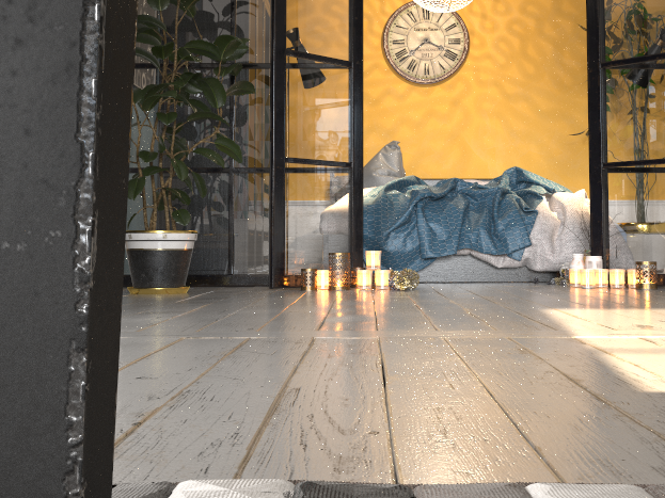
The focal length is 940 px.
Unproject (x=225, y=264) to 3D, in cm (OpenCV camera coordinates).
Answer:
(-58, 8, 520)

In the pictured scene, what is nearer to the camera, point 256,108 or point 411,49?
point 256,108

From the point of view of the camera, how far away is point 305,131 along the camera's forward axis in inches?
192

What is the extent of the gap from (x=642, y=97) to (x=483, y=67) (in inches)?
118

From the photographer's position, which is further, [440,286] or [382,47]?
[382,47]

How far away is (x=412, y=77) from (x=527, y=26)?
1072 mm

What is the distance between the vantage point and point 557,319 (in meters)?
2.87

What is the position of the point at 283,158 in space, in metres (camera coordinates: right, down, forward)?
(-0.25, -0.46, 4.76)

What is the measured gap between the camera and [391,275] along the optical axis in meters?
4.86

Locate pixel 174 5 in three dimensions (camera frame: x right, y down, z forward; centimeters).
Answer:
(-88, -135, 520)

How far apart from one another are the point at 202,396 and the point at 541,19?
22.8 ft

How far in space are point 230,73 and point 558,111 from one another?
3621 millimetres

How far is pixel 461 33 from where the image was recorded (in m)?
7.75

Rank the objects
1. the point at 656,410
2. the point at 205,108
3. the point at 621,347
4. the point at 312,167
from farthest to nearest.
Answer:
the point at 312,167 → the point at 205,108 → the point at 621,347 → the point at 656,410

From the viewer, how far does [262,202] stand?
5190 mm

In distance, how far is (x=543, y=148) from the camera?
306 inches

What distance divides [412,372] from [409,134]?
20.5 ft

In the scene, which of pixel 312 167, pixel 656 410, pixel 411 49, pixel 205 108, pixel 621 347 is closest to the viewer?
pixel 656 410

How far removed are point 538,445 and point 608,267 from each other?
13.7 feet

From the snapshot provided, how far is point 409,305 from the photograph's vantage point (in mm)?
3564

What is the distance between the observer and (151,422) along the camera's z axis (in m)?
1.23

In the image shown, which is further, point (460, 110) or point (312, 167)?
point (460, 110)

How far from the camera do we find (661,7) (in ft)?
15.8
